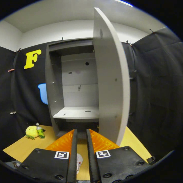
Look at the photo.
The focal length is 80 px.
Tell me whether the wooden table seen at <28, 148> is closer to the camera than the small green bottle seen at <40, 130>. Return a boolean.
True
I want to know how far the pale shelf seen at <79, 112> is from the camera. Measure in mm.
578 millimetres.
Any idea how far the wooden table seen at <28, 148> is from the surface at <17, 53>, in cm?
134.8 centimetres.
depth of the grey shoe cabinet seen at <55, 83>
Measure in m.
0.580 metres.
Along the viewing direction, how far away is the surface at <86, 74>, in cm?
73.7 centimetres.
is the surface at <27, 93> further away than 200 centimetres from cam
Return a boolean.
False
